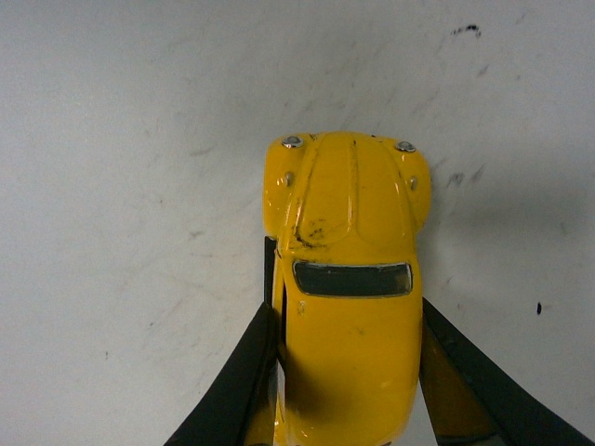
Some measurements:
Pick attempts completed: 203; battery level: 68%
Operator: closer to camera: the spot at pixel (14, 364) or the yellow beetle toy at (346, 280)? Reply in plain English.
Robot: the yellow beetle toy at (346, 280)
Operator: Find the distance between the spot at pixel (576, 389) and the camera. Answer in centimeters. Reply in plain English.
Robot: The depth is 13.8 cm.
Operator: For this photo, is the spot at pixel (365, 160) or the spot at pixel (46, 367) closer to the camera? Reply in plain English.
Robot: The spot at pixel (365, 160) is closest.
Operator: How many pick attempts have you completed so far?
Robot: You have completed 203 pick attempts.
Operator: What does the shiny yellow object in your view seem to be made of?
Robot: Painted metal or hard plastic
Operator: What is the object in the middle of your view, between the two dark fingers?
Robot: A yellow toy car
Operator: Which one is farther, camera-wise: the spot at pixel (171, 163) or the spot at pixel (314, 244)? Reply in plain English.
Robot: That's the spot at pixel (171, 163).
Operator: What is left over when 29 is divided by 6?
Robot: A remainder of 5
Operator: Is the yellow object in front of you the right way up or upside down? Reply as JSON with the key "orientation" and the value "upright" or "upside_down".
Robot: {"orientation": "upright"}
